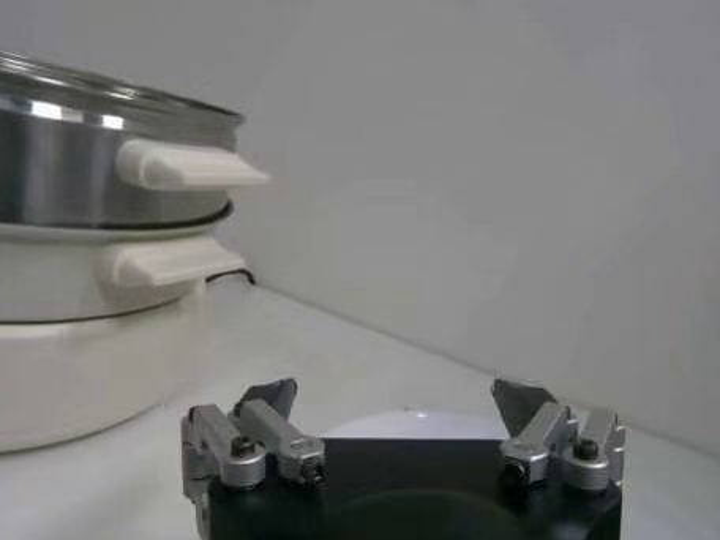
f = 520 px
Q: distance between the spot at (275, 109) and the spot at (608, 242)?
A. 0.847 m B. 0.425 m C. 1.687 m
B.
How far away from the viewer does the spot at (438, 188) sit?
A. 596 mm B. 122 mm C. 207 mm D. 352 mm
A.
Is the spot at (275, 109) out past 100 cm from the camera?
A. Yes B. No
B.
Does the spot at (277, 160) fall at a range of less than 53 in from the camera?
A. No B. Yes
B.
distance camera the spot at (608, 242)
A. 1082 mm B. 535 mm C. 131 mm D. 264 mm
B.
